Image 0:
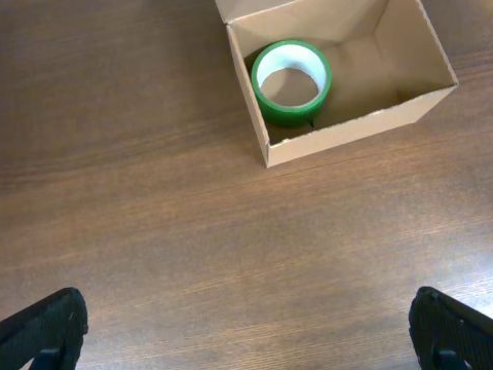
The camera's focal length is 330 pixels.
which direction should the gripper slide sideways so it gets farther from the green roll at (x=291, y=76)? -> Left
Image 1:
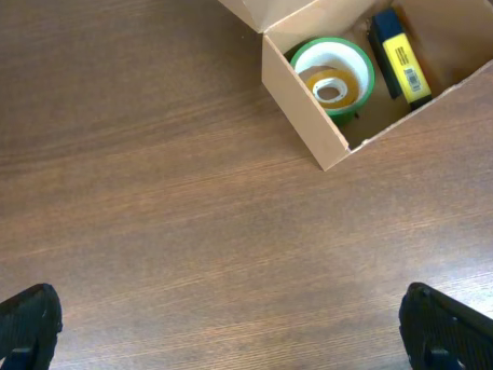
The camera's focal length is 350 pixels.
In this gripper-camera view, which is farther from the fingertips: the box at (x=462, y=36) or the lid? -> The box
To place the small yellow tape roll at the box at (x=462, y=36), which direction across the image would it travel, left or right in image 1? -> Right
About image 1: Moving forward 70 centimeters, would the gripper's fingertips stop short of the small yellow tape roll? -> No
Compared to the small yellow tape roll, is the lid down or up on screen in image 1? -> Up
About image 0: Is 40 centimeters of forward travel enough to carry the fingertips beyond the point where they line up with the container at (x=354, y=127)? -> Yes
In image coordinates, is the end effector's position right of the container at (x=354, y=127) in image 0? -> No
